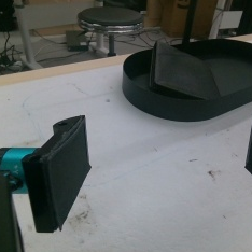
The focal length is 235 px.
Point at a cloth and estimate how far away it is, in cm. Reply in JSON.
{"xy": [183, 74], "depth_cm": 31.8}
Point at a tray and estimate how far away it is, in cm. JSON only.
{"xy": [172, 106], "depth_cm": 26.6}
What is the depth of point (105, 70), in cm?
36.7
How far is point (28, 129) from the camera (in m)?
0.24
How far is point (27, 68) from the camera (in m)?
1.63
